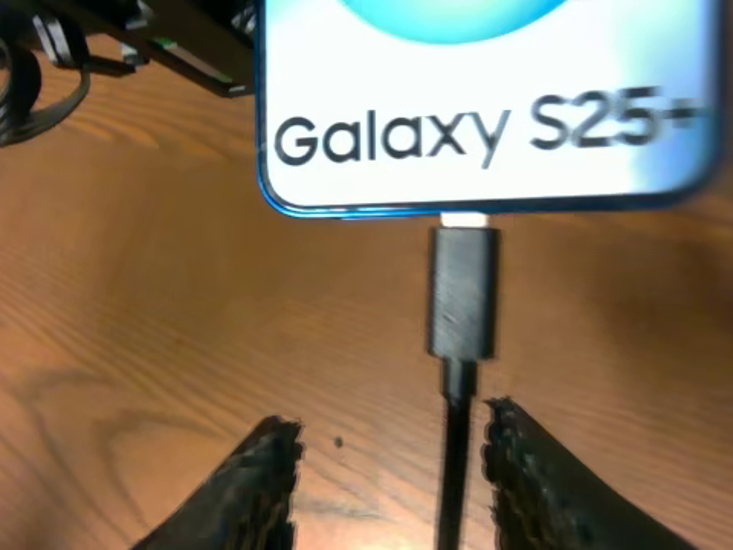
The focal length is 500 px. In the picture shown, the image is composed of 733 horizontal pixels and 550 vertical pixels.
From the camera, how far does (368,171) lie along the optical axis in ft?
0.281

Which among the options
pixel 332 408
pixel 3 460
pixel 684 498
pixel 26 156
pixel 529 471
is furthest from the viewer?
pixel 26 156

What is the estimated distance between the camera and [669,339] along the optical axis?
0.238 m

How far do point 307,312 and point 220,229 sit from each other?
0.332ft

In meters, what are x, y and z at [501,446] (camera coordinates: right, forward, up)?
(0.023, 0.083, -0.029)

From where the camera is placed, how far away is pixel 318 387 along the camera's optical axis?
0.297 metres

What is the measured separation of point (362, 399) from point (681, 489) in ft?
0.526

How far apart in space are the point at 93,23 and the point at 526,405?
0.237 m

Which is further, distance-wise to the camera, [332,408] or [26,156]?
[26,156]

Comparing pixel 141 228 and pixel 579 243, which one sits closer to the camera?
pixel 579 243

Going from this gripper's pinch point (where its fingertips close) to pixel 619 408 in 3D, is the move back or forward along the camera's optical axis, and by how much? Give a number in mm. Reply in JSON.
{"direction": "forward", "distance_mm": 142}

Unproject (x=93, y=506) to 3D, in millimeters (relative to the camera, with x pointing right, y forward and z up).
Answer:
(-180, 328, -153)

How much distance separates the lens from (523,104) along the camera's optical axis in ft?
0.265

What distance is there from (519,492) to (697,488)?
199 millimetres

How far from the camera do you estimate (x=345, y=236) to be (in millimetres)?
323

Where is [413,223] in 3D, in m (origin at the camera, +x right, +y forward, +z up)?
(0.029, 0.308, 0.032)

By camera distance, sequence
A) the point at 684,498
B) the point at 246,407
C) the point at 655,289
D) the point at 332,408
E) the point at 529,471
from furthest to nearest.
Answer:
the point at 246,407 > the point at 332,408 > the point at 655,289 > the point at 684,498 > the point at 529,471

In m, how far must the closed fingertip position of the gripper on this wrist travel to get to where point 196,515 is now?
0.041

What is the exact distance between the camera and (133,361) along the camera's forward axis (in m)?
0.354

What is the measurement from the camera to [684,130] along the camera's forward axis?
0.075 m

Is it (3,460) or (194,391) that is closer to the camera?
(194,391)

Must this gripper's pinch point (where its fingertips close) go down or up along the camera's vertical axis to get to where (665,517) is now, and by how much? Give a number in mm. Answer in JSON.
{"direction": "down", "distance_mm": 74}

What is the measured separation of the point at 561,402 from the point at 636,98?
20.1cm

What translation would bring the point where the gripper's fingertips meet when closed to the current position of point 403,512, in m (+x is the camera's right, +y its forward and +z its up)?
(0.018, 0.163, -0.090)

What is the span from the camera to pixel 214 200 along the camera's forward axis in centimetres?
37.4

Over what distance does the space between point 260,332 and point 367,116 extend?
256mm

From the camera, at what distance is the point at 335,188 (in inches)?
3.43
